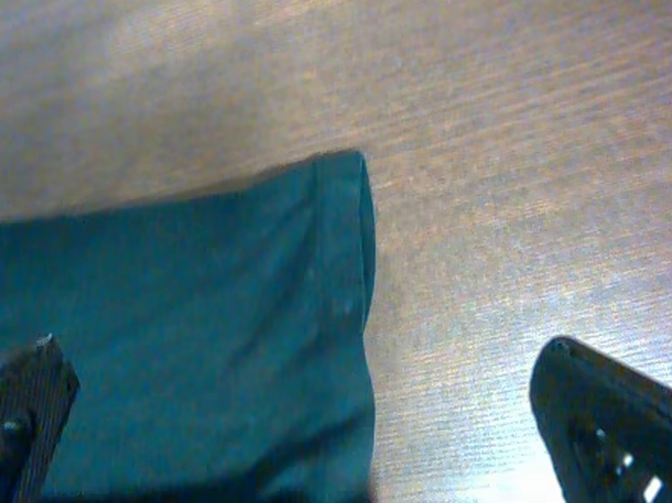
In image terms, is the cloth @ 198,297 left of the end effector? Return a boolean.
True
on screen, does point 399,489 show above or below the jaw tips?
Below
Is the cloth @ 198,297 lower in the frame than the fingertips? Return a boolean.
False
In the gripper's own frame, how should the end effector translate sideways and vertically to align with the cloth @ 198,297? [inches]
left by 2.2; down by 2.8
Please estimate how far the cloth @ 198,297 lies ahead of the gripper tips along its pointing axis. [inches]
6.0
